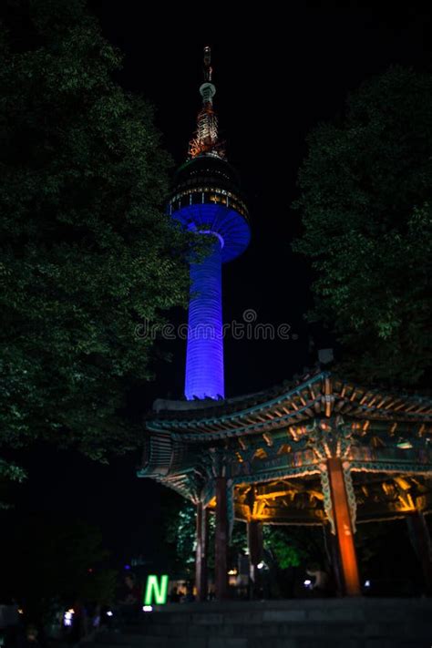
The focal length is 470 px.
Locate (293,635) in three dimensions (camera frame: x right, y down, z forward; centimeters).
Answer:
(165, 659, 992)

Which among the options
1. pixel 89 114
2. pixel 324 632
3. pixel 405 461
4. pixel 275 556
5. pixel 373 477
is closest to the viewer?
pixel 324 632

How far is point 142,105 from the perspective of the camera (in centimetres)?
1419

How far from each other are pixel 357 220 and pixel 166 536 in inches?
1025

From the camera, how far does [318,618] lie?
10.6 meters

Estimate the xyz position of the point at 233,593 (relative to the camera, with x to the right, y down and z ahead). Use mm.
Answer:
(561, 8520, 14820)

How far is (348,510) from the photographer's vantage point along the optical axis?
1251 cm

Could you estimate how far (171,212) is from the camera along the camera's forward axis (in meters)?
50.6

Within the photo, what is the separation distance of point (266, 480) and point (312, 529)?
13.5m

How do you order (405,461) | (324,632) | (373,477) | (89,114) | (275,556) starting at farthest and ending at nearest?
(275,556), (373,477), (405,461), (89,114), (324,632)

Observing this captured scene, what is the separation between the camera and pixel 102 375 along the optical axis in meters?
14.1

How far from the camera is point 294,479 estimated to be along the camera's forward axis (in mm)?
17078

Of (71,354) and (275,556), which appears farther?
(275,556)

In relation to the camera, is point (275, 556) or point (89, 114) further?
point (275, 556)

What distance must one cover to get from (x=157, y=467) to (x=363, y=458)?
278 inches

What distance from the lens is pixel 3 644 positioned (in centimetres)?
1652

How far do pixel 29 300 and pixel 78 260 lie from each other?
157 centimetres

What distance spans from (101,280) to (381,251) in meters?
7.01

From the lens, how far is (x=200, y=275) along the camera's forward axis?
144 feet

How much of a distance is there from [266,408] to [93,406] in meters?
5.19

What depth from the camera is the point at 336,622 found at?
10281mm

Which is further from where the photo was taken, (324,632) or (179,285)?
(179,285)

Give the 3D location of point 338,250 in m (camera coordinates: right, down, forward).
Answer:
(3.48, -2.09, 13.30)
